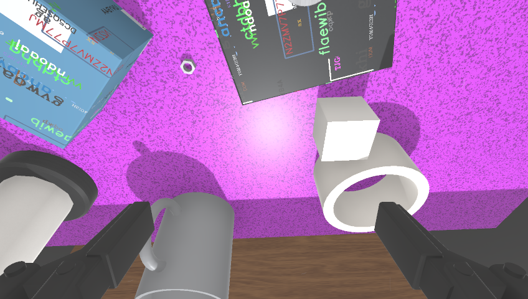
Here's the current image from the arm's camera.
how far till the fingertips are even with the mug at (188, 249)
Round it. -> 8 cm
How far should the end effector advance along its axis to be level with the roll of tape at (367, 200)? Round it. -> 14 cm
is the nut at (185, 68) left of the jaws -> Yes
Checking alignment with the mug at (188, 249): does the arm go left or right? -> Left
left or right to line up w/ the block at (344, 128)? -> Right
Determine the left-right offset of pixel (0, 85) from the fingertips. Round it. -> Left 15 cm
